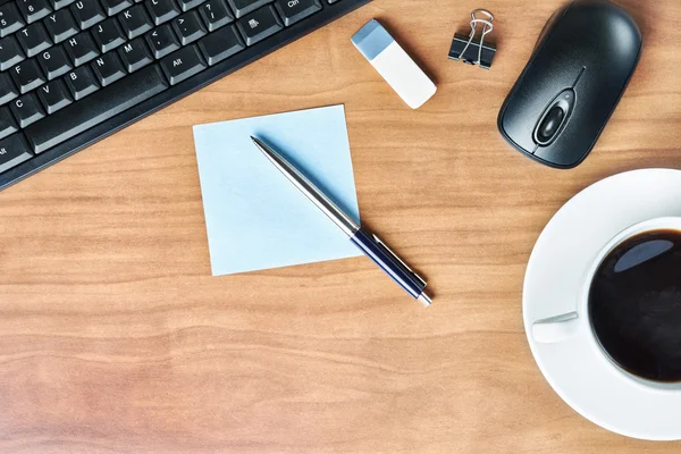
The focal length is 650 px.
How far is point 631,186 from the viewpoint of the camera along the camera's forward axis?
546mm

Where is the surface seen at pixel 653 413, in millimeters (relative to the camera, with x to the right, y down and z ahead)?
(261, 156, 543)

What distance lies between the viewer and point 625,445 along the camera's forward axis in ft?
1.88

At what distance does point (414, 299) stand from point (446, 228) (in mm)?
68

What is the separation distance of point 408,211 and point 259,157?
0.14m

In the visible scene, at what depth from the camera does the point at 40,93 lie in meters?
0.53

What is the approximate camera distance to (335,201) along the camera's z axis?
580 mm

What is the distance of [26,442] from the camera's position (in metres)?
0.59

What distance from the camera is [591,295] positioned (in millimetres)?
517

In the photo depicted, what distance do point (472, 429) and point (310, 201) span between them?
25 centimetres

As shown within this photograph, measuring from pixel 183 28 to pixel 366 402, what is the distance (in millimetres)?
356

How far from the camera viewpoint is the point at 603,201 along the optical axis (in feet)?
1.81

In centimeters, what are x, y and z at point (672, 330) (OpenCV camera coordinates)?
(27, 8, 53)

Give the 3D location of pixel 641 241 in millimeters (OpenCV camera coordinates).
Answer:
(240, 11, 517)

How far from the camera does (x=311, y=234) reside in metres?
0.58

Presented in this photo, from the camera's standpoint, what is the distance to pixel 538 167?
0.57 metres

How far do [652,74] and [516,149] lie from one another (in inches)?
5.4

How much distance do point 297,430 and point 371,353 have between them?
0.10 m
